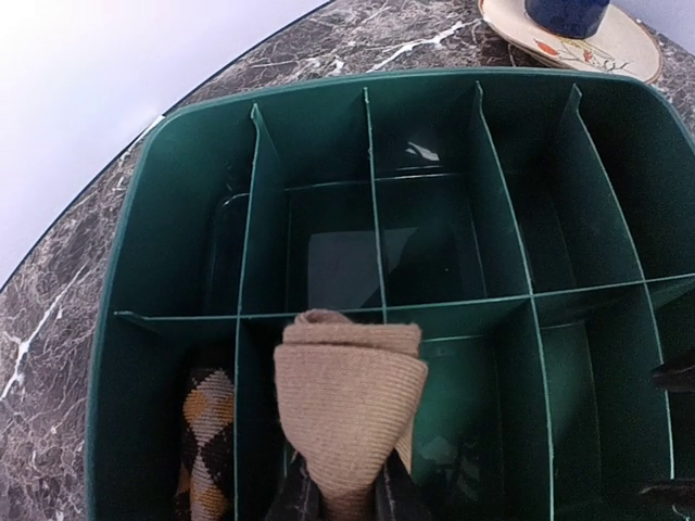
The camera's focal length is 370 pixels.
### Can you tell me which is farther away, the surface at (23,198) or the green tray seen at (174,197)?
the surface at (23,198)

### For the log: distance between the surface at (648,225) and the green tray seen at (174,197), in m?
0.277 metres

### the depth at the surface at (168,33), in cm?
28.4 centimetres

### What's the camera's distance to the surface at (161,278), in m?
0.184 metres

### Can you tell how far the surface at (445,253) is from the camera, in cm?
21.2 centimetres

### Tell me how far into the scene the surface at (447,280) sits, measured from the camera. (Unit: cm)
20.6 centimetres

